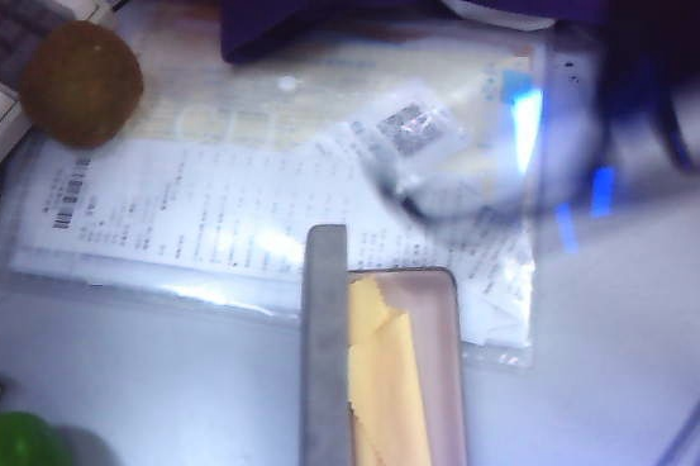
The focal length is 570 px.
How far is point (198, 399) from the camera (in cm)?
30.8
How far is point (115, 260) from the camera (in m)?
0.34
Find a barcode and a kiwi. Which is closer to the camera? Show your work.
Barcode: pixel (74, 184), depth ≈ 35.2 cm
Kiwi: pixel (82, 79), depth ≈ 31.9 cm
Comparison: 31.9 < 35.2
Answer: kiwi
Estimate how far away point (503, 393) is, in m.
0.29
